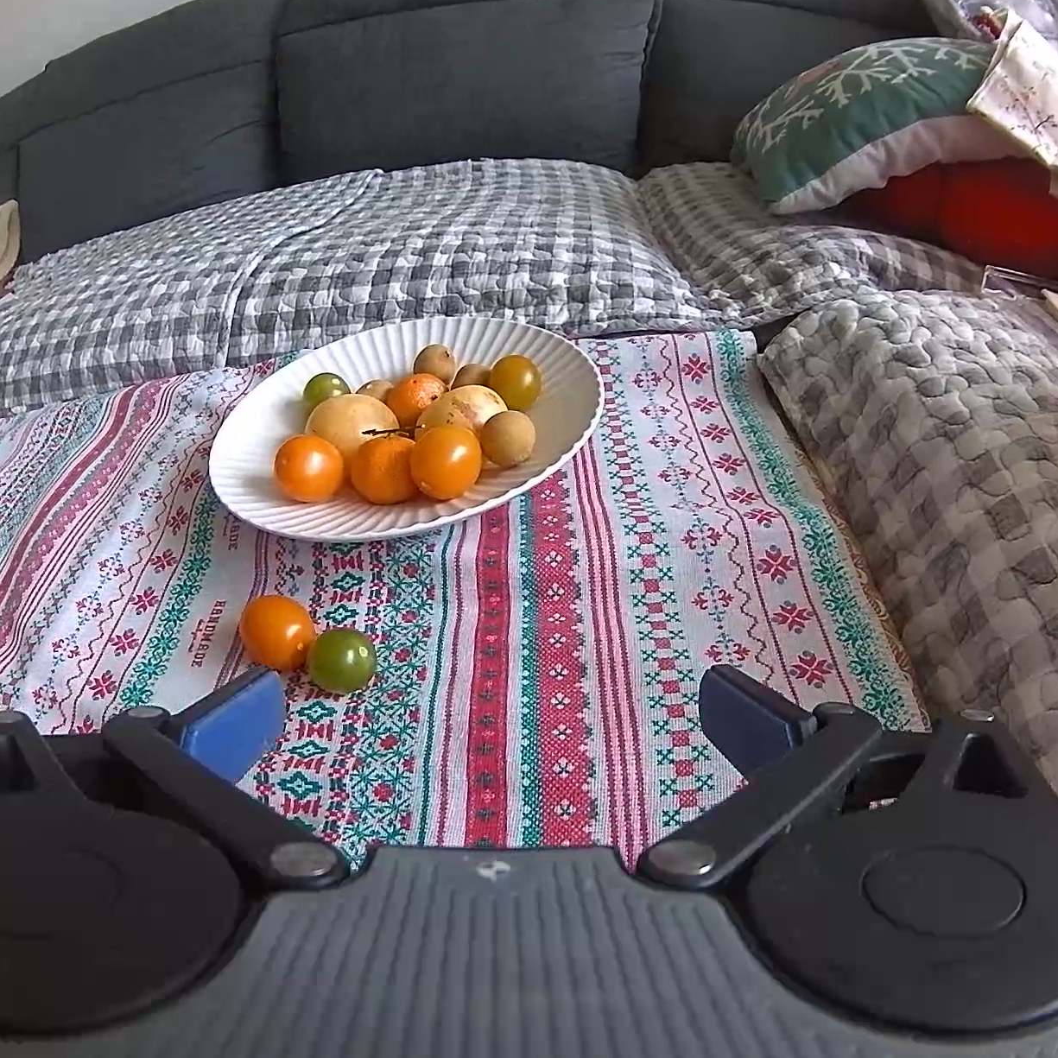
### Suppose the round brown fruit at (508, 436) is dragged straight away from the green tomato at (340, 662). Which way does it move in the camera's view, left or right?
Right.

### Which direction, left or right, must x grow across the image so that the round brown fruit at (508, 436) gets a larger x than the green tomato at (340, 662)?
Right.

